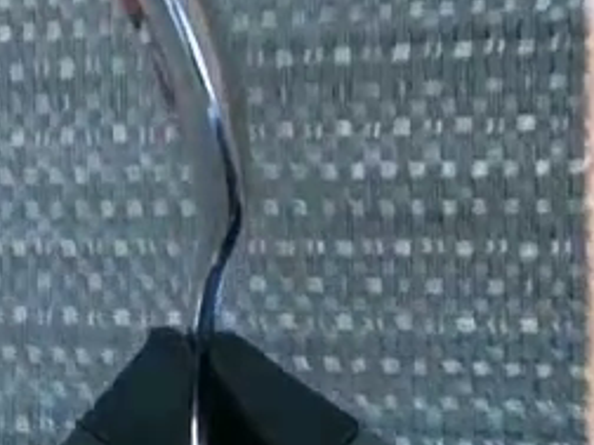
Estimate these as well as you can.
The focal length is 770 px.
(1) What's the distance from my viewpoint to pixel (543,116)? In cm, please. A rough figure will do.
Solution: 16 cm
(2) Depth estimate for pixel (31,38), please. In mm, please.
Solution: 158 mm
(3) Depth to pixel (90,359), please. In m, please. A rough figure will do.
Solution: 0.16 m
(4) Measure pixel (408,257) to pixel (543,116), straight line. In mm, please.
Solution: 36 mm
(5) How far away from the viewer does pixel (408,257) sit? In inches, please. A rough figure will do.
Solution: 6 in
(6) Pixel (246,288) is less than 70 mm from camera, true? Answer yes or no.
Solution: no
